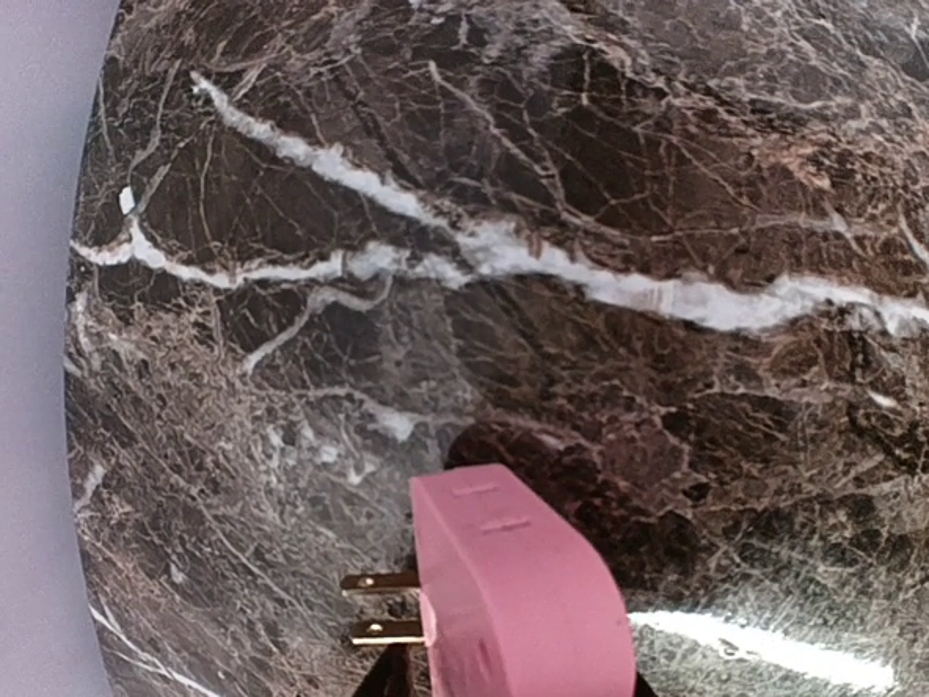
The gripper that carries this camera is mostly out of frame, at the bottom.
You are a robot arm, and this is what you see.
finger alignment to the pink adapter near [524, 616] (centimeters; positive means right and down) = (0, -4)
